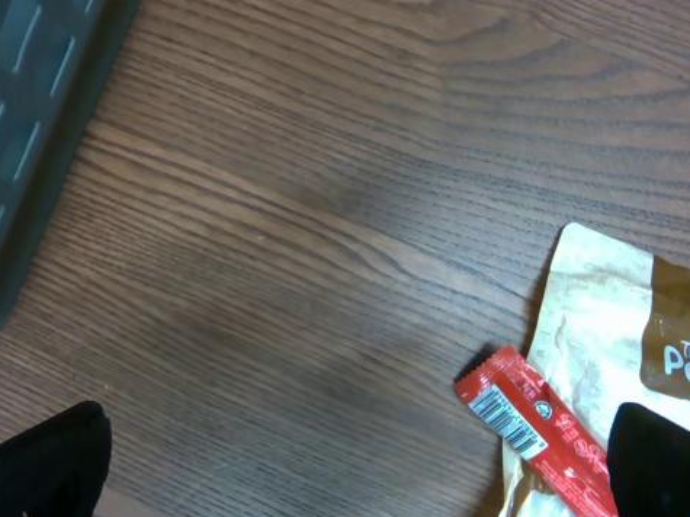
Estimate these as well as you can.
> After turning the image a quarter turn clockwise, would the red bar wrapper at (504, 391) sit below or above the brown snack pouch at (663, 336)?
above
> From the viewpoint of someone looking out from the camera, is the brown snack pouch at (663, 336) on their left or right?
right
